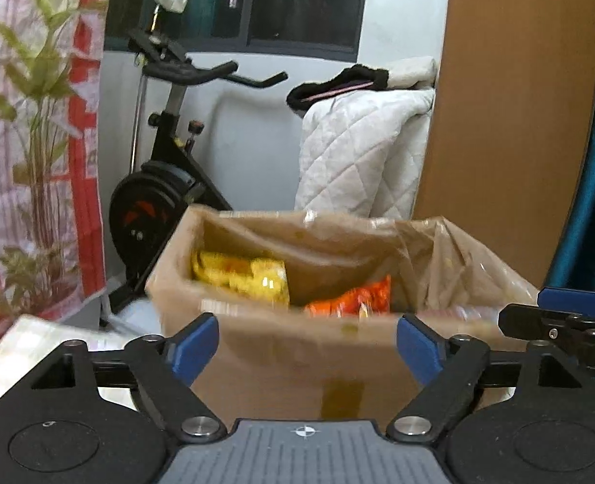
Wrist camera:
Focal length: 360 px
the spot at [115, 115] camera depth:
1.217 m
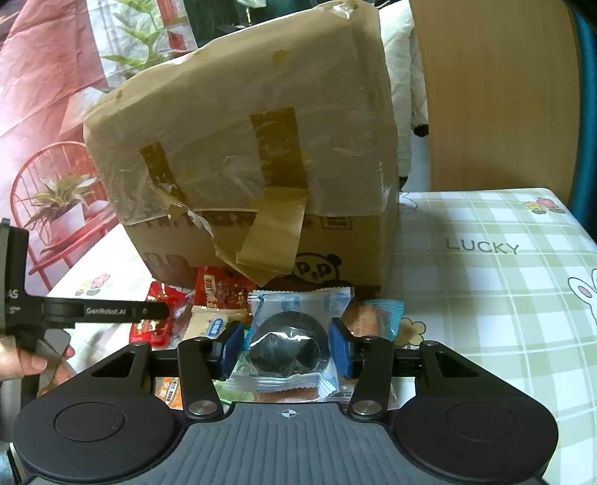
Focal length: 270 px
the spot at [324, 24] camera depth:
0.103 m
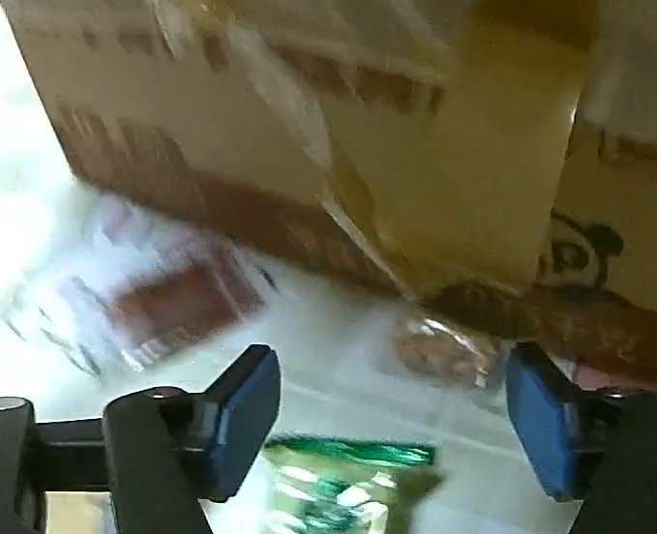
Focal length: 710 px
the spot at [611, 374] camera depth:
0.228 m
